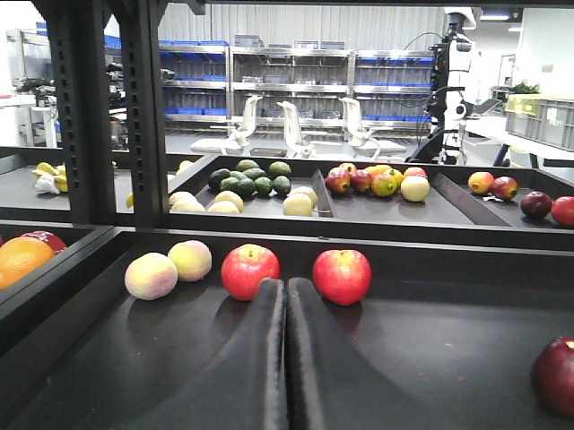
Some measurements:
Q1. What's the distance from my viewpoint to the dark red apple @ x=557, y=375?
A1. 48.3 centimeters

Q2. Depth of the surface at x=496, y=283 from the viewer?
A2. 81.8 centimeters

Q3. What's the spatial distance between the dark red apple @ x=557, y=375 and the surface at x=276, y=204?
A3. 87.1 centimeters

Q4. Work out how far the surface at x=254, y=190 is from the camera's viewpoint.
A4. 133.4 centimeters

